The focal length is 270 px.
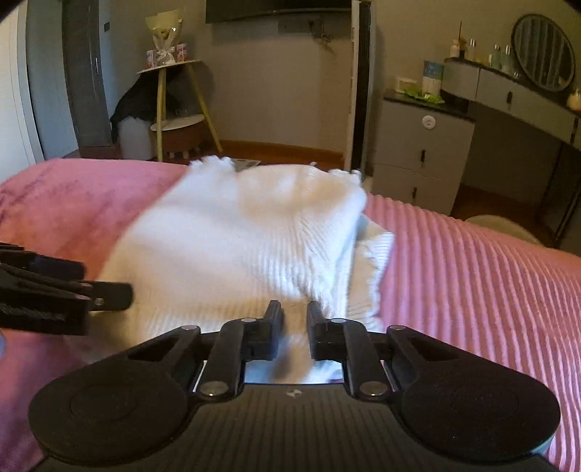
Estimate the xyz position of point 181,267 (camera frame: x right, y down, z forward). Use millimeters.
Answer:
(-74, 13, 167)

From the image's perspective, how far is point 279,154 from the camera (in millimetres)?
1711

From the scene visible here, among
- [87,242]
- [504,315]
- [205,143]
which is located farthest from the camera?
[205,143]

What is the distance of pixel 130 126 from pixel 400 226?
6.313ft

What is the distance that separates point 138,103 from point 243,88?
0.734 m

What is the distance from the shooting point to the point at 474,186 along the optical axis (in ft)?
4.331

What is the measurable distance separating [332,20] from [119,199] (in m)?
1.476

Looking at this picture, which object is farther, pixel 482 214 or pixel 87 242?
pixel 482 214

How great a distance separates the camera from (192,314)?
0.435ft

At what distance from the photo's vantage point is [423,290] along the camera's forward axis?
208 millimetres

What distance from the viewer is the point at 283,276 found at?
14.8 cm

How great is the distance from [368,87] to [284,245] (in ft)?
3.920

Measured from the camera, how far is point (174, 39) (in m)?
1.161

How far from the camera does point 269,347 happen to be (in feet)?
0.307

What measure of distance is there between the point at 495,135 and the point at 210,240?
62.99 inches

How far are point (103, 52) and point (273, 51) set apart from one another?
5.893 feet

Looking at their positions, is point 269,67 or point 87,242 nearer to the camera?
point 87,242

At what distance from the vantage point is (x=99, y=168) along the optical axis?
0.455 metres

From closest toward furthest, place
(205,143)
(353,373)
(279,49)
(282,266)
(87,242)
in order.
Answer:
(353,373) < (282,266) < (87,242) < (279,49) < (205,143)

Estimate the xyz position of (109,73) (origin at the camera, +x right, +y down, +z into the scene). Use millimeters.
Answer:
(-1716, -1601, 1671)

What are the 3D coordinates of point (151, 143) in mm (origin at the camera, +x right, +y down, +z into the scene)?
(-1044, -755, 1676)

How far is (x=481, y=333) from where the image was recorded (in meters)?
0.173

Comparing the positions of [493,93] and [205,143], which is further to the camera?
[205,143]
